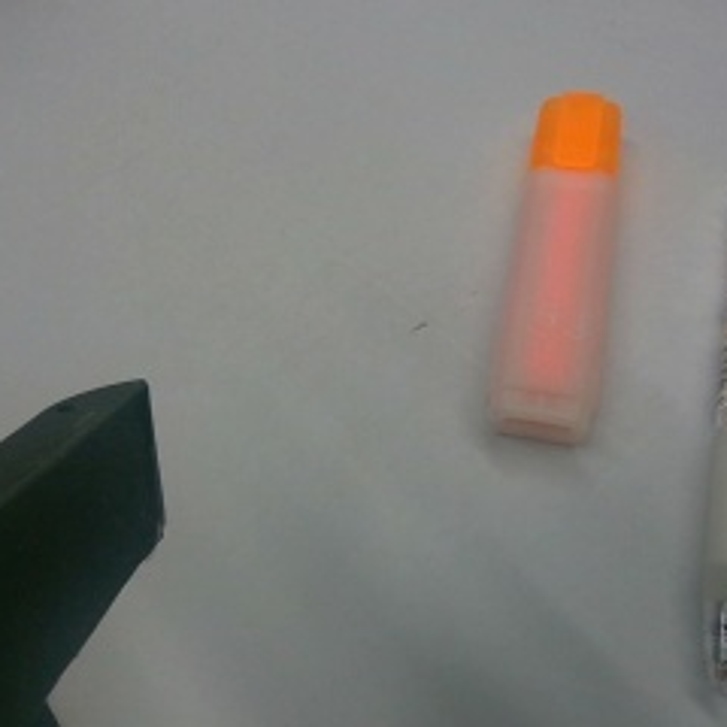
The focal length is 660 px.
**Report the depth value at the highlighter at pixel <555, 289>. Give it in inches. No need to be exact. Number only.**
6

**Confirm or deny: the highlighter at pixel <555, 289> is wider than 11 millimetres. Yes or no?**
Yes.

